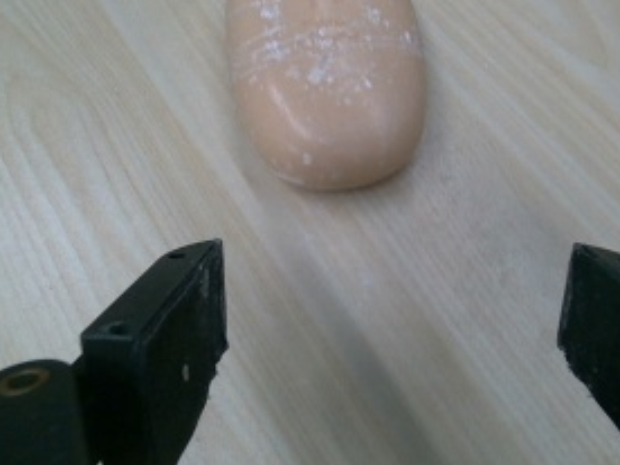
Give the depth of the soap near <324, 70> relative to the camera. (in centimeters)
13.4
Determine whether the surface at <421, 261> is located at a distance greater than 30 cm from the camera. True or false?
false
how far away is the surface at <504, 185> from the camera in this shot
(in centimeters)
15.0
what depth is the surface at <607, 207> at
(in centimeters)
14.5
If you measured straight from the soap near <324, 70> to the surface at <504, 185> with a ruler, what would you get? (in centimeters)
6.6
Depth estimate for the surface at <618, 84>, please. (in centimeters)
15.6
